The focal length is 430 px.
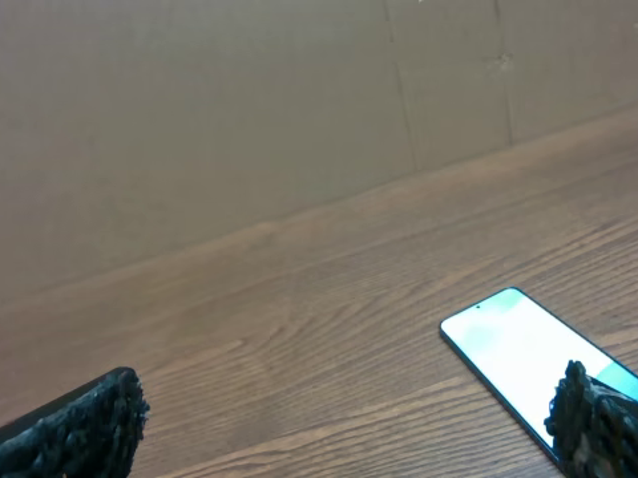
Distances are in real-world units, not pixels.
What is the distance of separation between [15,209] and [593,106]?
0.821 metres

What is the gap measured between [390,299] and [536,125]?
0.398 meters

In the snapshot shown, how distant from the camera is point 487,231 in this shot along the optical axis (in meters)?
0.442

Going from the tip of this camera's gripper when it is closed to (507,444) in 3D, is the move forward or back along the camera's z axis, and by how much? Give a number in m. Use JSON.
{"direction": "forward", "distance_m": 0.152}

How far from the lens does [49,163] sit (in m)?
0.583

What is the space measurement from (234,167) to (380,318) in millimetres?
327

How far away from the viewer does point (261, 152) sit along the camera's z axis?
0.596 meters

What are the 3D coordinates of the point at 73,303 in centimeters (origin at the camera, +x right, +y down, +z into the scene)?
(-32.4, 8.6, 59.9)

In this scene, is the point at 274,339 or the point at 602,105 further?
the point at 602,105

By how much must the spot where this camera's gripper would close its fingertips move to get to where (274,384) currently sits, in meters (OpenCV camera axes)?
(-0.042, 0.083, 0.257)

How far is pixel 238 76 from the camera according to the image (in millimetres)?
554

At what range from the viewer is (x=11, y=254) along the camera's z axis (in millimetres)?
631

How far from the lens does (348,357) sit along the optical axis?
0.350 m

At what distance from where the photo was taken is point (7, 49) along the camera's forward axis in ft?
1.724

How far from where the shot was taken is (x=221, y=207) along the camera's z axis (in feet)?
2.052

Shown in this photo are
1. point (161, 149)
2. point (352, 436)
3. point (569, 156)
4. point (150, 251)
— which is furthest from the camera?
point (150, 251)

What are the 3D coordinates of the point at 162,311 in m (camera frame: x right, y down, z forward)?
(-0.176, 0.083, 0.507)

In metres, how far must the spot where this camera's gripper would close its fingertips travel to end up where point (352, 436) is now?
0.216

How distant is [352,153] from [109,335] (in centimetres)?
37.6

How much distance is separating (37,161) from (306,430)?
1.652ft

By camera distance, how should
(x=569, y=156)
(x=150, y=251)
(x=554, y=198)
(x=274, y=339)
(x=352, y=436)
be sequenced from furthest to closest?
(x=150, y=251) → (x=569, y=156) → (x=554, y=198) → (x=274, y=339) → (x=352, y=436)

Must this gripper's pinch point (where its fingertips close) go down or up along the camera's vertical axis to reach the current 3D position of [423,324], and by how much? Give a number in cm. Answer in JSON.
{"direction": "down", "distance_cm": 3.8}

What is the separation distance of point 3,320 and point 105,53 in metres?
0.386

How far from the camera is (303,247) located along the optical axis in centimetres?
53.7

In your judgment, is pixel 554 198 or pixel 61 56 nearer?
pixel 554 198

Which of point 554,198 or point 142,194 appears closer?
point 554,198

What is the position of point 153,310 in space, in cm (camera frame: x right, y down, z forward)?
(-19.0, 8.3, 51.7)
